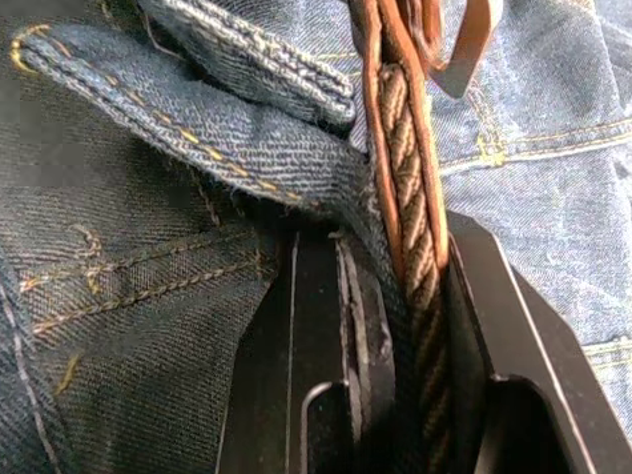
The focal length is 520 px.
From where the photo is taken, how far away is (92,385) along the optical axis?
0.277ft

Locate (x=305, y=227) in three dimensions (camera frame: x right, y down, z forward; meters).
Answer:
(-0.002, -0.002, 0.085)

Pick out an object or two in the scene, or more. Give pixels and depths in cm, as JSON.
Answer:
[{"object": "buckle", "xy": [480, 11], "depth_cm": 7.4}, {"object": "belt", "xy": [430, 333], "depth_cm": 6.7}]

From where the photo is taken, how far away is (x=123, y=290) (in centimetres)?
9.1

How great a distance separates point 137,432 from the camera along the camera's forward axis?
0.09 metres

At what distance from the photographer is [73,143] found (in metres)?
0.10

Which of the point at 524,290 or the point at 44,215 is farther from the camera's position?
the point at 44,215

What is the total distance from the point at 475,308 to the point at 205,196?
6.0 centimetres

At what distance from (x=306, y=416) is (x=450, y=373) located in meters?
0.02

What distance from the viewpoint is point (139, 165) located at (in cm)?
10.0

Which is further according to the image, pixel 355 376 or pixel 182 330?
pixel 182 330

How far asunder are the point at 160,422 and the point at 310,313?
3.9cm

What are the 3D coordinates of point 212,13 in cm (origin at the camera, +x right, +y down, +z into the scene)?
(-1.5, -3.3, 7.8)

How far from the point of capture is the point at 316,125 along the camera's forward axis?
3.26 inches

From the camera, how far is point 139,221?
0.10 meters

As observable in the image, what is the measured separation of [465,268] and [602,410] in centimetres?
2.2

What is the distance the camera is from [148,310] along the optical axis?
92 mm
